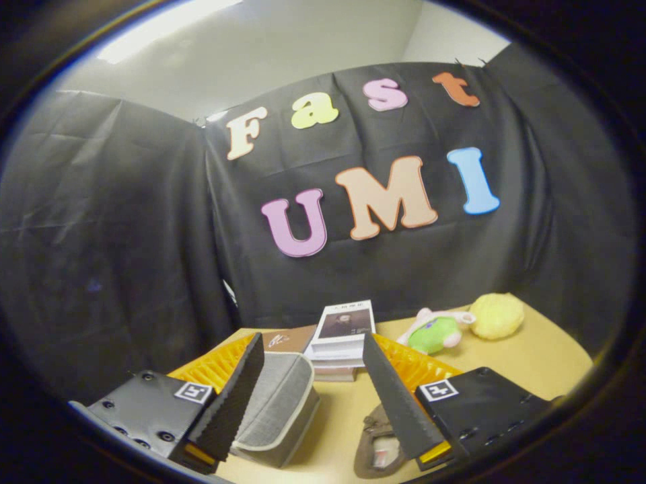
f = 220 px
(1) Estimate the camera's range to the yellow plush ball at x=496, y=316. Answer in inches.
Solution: Its depth is about 16.6 inches.
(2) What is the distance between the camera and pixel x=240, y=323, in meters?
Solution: About 1.127 meters from the camera.
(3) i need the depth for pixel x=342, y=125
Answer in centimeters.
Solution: Close to 87.5 centimeters.
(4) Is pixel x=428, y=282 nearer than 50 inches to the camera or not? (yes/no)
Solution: Yes.
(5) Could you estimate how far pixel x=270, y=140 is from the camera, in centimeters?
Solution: It's about 100.1 centimeters away.
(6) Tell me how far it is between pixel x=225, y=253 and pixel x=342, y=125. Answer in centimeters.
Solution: I get 94.1 centimeters.
